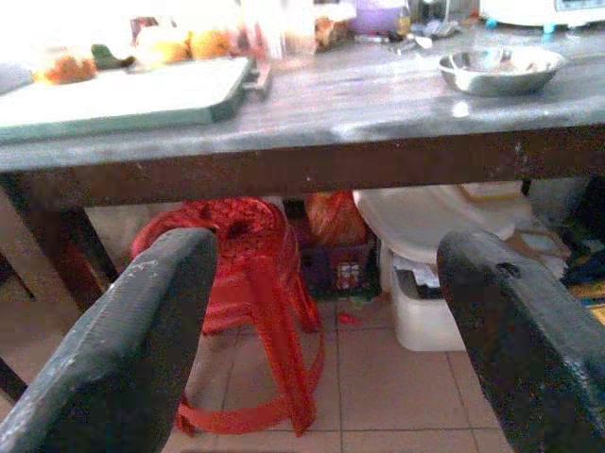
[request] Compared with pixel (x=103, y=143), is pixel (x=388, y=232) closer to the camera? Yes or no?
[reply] No
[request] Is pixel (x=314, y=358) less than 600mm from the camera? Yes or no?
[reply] No
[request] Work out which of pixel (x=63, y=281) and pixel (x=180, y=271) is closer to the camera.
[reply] pixel (x=180, y=271)
